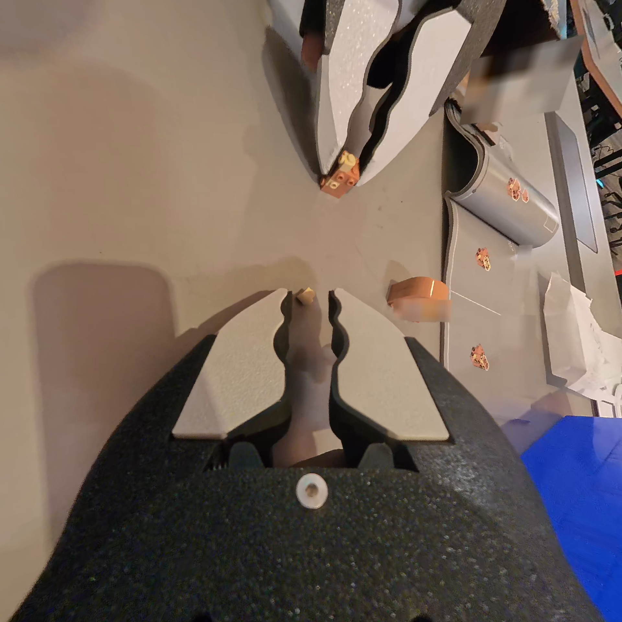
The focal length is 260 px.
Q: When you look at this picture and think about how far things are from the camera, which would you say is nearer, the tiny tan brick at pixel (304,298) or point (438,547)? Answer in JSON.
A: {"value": "point (438,547)"}
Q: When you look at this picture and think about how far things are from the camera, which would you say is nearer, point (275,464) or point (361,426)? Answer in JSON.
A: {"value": "point (361,426)"}
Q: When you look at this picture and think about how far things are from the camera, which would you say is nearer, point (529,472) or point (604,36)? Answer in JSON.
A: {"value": "point (529,472)"}
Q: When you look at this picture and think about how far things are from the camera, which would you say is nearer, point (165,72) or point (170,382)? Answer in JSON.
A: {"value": "point (170,382)"}
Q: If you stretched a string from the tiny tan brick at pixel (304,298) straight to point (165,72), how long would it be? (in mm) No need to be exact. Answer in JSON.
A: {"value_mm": 147}
